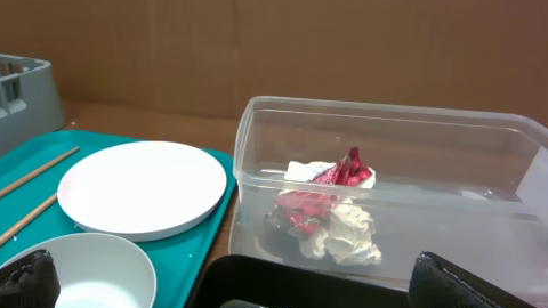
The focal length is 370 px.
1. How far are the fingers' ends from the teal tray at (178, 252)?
About 27.1 cm
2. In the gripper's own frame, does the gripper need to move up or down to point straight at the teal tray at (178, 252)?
Down
